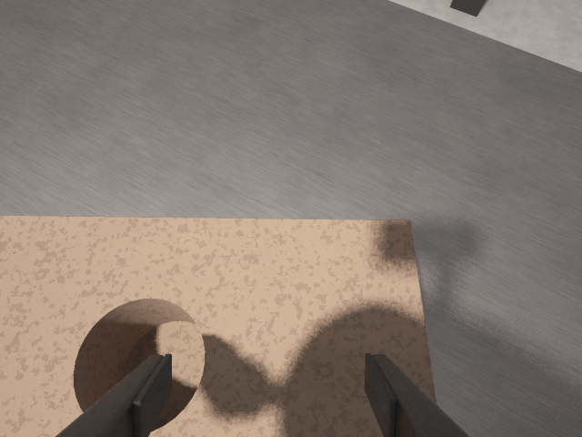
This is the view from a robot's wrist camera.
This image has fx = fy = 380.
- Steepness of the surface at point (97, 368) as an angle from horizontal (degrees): 90
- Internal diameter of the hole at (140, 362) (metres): 0.05
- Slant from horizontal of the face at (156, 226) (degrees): 0
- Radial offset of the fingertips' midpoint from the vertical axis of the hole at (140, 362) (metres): 0.06
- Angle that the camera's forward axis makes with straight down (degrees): 26
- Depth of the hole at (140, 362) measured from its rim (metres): 0.05
